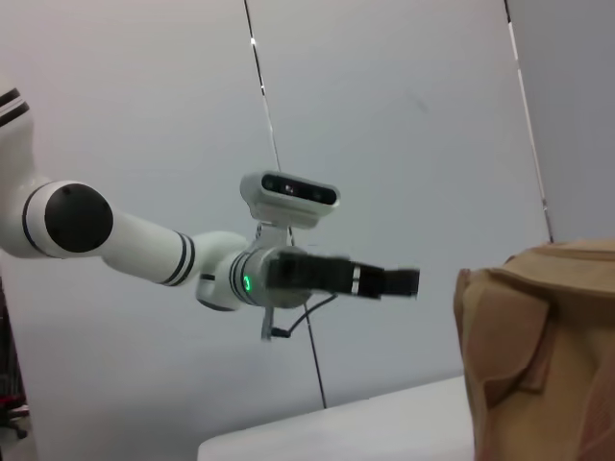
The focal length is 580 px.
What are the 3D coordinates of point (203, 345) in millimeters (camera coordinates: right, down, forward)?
(-163, 166, 855)

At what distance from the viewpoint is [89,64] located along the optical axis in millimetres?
848

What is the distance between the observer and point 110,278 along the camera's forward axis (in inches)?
32.64

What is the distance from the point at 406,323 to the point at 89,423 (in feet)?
1.572

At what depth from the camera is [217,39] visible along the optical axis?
87.1 cm

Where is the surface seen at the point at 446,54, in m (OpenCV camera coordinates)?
(0.206, -0.278, 0.914)

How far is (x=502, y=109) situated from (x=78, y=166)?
0.647 metres

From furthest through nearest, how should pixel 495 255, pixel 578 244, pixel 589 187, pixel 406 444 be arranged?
pixel 495 255 → pixel 589 187 → pixel 406 444 → pixel 578 244

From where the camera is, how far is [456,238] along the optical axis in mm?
906

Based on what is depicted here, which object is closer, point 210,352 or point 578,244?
point 578,244

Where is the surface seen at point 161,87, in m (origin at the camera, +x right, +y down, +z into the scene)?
(-0.224, -0.212, 0.862)

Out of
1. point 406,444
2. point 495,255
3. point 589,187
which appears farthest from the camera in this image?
point 495,255

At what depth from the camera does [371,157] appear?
35.44 inches

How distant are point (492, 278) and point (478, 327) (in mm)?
41

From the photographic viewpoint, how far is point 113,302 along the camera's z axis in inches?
32.59

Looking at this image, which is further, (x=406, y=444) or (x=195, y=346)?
(x=195, y=346)

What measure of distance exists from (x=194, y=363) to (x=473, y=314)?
0.535 meters

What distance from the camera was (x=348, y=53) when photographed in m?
0.899

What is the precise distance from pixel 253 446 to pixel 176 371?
0.540ft

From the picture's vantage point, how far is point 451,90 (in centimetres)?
91.3

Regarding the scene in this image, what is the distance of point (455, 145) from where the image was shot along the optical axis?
0.912 metres

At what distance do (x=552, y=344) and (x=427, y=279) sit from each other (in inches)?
20.42

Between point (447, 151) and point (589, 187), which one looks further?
point (447, 151)
